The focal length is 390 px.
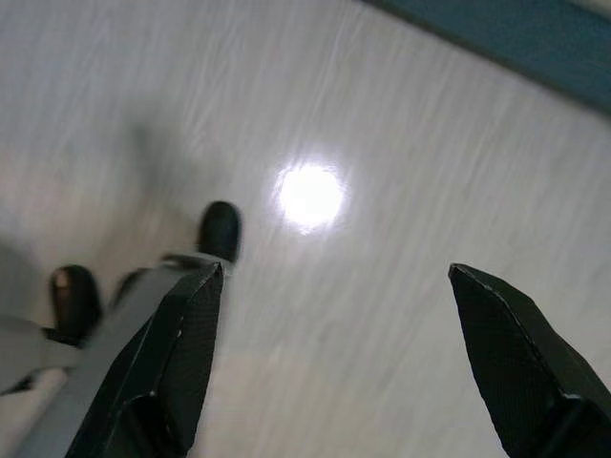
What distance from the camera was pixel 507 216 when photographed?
671mm

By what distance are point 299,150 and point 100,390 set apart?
1.888ft

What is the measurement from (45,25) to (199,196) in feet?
1.098

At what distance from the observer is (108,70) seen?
588 mm

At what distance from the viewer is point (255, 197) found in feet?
2.042

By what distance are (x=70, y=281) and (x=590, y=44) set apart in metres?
0.788

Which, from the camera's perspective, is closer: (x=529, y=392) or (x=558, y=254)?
(x=529, y=392)

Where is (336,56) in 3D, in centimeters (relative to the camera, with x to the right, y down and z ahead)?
(4.9, -27.0, 62.0)

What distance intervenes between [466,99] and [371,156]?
0.187m

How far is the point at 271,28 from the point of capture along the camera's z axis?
607mm

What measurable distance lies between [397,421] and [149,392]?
28.53 inches

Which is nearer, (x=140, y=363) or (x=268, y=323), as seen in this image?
(x=140, y=363)

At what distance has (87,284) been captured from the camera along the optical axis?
0.609 m

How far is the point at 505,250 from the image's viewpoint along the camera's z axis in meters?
0.677

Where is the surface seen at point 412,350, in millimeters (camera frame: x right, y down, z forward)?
(187, 222, 678)

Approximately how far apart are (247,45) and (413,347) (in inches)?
22.70

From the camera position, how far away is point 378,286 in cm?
65.8

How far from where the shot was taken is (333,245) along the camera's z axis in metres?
0.643

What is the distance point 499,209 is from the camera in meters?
0.668

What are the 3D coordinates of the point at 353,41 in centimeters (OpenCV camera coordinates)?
(7.7, -29.5, 62.2)

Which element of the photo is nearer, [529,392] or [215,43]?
[529,392]
